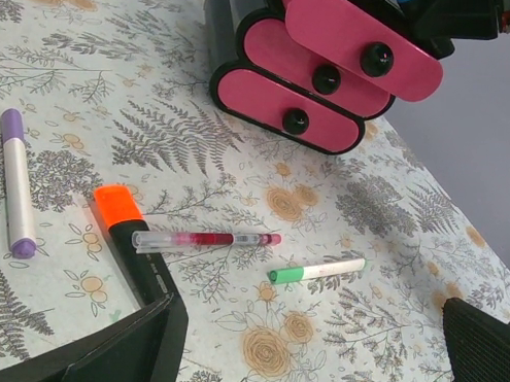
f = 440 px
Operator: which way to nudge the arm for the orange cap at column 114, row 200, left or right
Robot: For the orange cap at column 114, row 200, it's left.
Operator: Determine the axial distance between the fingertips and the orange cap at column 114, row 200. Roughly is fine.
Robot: About 14 cm.
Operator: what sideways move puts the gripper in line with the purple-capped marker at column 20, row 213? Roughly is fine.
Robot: About 18 cm to the left, I think.
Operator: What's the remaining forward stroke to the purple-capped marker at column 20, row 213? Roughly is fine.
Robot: 11 cm.
